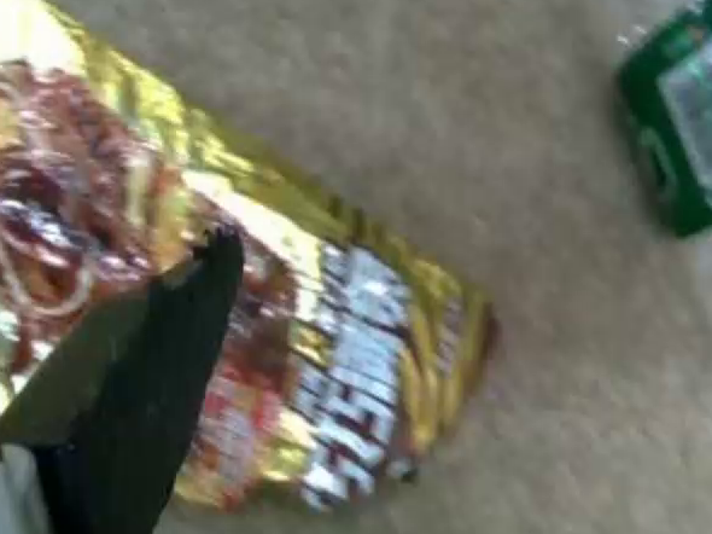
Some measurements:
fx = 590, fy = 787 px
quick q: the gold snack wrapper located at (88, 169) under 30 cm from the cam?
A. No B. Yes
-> B
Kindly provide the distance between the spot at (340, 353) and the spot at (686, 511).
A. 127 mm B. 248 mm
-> A
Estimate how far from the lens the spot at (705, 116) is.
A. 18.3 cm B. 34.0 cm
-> A
